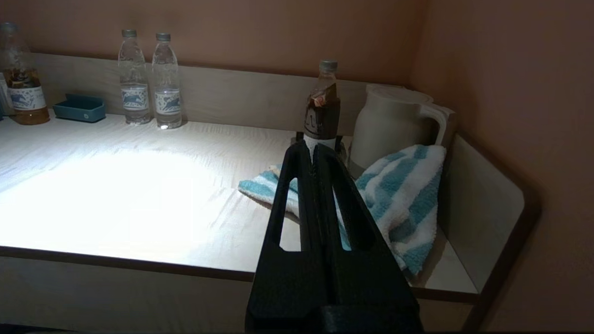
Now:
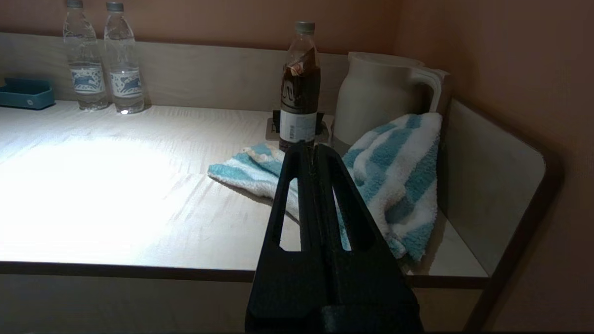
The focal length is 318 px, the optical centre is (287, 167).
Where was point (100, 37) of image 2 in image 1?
[148, 61]
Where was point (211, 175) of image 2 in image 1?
[241, 189]
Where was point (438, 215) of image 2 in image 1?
[437, 236]
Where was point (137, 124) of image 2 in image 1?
[176, 139]
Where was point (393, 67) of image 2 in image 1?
[405, 104]
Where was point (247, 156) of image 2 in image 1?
[272, 174]
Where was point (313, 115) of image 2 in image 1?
[333, 139]
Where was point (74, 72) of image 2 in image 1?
[124, 91]
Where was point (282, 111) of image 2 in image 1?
[305, 134]
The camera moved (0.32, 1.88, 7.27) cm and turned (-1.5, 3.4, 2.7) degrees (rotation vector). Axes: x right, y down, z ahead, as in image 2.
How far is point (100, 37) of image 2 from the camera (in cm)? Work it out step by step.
Match in image 1: (148, 61)
Lens distortion: small
With the camera's turn undone = (148, 61) rotated by (1.5, -3.4, -2.7) degrees = (118, 56)
Parallax in y = 56 - 37 = 19 px
Pixels from centre = 56 - 167 = -111 px
Depth = (focal length × move down - pixels from centre × move ahead) / parallax = (318 × 1.88 - (-111) × 7.27) / 19 = (597.84 - (-806.97)) / 19 = 1404.81 / 19 = 73.9 cm
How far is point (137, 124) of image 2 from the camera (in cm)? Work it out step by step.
Match in image 1: (176, 139)
Lens distortion: small
With the camera's turn undone = (176, 139) rotated by (1.5, -3.4, -2.7) degrees = (153, 136)
Parallax in x = 153 - 137 = 16 px
Pixels from centre = 153 - 287 = -134 px
Depth = (focal length × move right - pixels from centre × move ahead) / parallax = (318 × 0.32 - (-134) × 7.27) / 16 = (101.76 - (-974.18)) / 16 = 1075.94 / 16 = 67.2 cm
